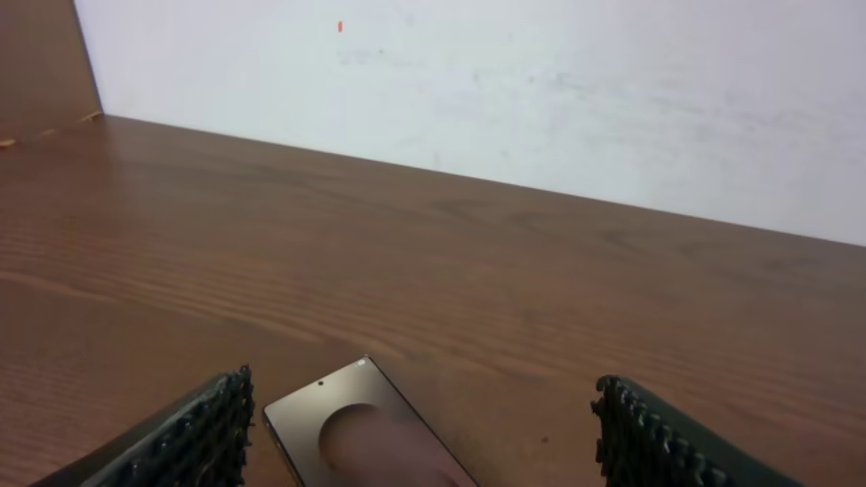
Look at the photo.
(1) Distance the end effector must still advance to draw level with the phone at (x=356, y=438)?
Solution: about 0.111 m
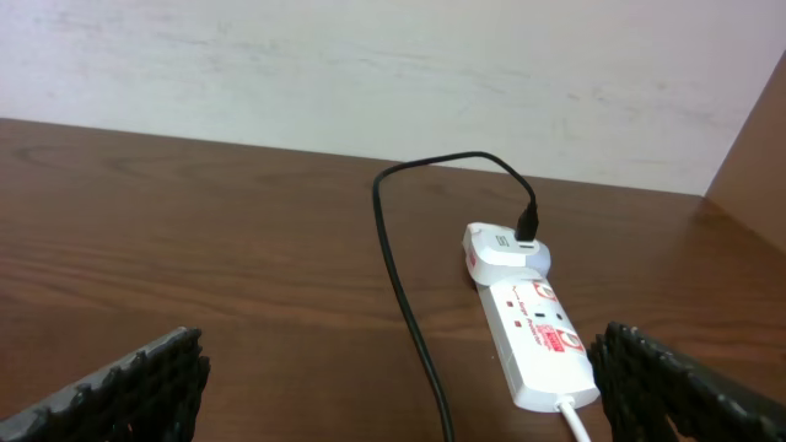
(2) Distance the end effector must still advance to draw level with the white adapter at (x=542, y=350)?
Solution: about 0.157 m
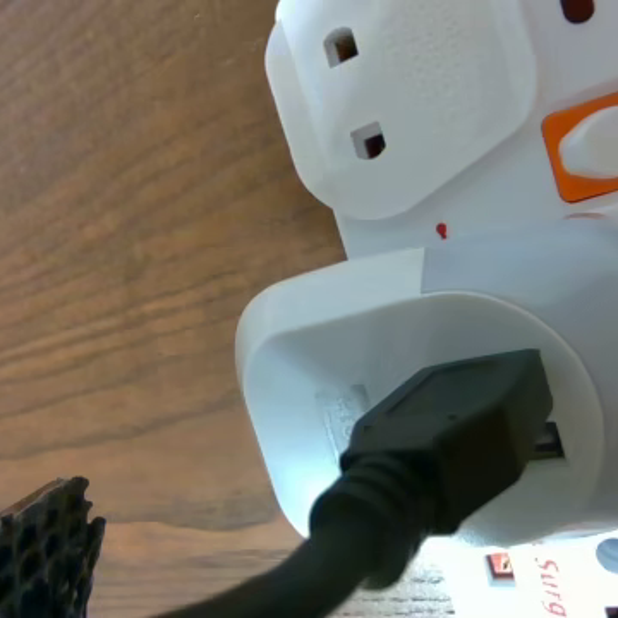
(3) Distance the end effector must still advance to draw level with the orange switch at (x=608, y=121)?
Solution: about 0.022 m
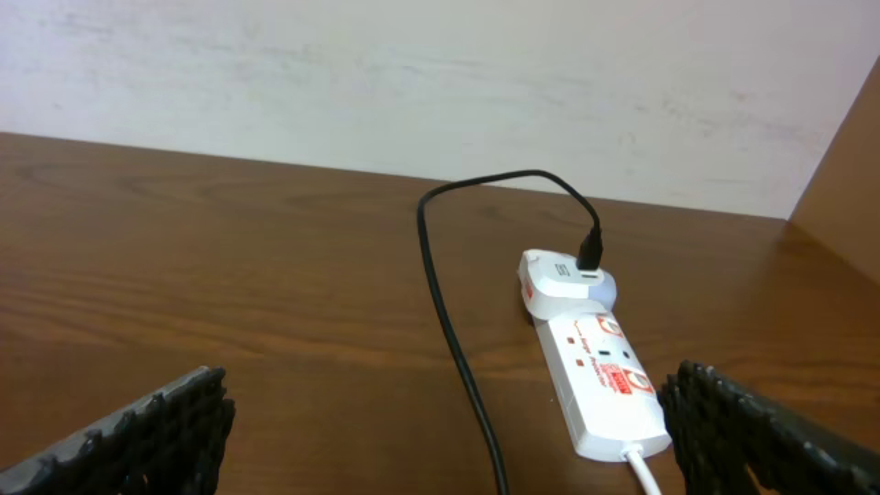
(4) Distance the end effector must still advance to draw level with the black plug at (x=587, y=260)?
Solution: about 0.263 m
